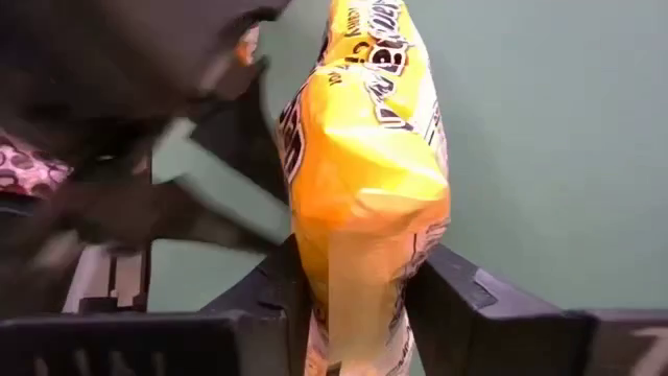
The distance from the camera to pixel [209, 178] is twenty-three centimetres.
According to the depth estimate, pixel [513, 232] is thirteen centimetres from the camera.
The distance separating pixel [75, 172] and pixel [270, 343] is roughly ten centimetres.
